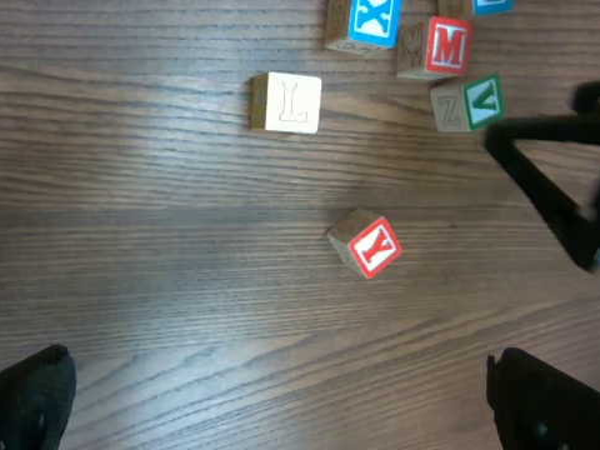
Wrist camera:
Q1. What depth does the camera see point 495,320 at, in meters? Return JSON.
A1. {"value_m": 0.36}

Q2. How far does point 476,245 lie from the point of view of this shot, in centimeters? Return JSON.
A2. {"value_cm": 33}

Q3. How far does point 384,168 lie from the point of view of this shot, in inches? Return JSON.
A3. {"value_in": 11}

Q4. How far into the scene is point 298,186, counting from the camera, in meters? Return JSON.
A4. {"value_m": 0.26}

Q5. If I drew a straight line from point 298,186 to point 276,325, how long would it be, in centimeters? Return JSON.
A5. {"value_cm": 10}

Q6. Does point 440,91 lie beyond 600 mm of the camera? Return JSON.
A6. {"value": false}

